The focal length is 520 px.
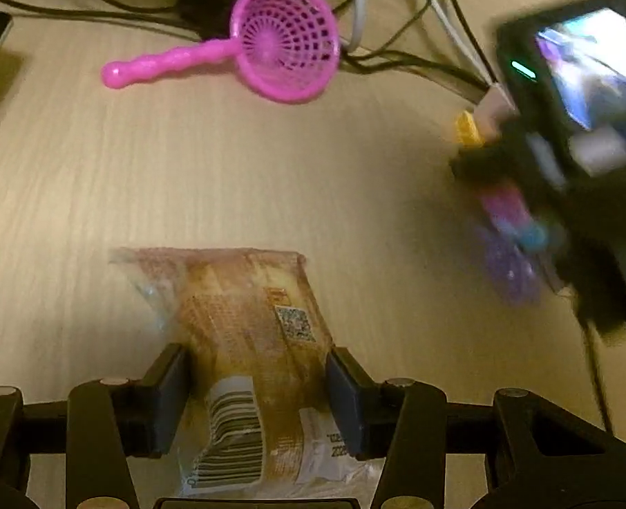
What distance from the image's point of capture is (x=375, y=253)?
27.3 cm

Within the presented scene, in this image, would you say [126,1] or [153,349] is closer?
[153,349]

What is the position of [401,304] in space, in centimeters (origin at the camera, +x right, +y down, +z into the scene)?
(4.5, 2.5, 26.0)

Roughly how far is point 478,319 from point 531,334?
0.172 ft

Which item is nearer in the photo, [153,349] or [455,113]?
[153,349]

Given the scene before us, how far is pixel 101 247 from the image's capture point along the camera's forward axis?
188mm

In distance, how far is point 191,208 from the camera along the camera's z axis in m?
0.225

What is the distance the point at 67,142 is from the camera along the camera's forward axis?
20.8 cm

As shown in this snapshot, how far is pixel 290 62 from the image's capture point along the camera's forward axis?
332 millimetres

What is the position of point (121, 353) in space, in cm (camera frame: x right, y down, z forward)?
(-6.5, 3.5, 16.8)

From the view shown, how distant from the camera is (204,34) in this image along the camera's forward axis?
0.313 m

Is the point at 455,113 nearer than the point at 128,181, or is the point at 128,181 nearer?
the point at 128,181

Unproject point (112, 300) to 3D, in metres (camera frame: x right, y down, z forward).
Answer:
(-0.072, 0.017, 0.178)

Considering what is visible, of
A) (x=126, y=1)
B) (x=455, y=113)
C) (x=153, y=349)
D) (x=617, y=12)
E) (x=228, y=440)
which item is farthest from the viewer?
(x=455, y=113)

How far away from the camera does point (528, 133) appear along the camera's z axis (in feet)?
0.804

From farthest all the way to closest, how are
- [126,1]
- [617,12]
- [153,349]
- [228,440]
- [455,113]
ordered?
[455,113], [126,1], [617,12], [153,349], [228,440]

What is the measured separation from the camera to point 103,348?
16.5 centimetres

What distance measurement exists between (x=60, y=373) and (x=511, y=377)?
0.232 meters

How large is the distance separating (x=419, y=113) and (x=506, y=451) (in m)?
0.369

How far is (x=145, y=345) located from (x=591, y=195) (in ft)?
0.708

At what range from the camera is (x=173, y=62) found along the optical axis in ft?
0.858

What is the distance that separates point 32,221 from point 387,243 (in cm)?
18.2

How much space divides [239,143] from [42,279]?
0.442 feet
